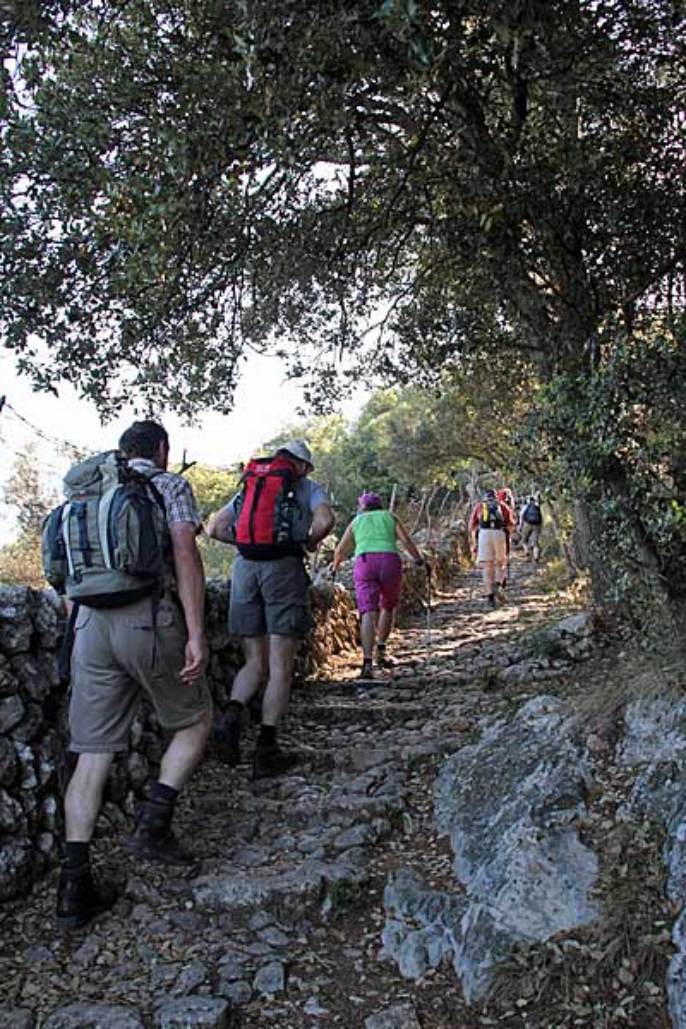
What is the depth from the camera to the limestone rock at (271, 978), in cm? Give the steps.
Edge pixels: (271, 961), (271, 996)
Physical span across the line of sight ≈ 12.6 cm
Span in the image = 996 − 961 = 35 px
Focal length ≈ 850 px
Distance from the camera = focal length × physical span / span in the image = 850 × 12.6 / 35 = 306.0 cm
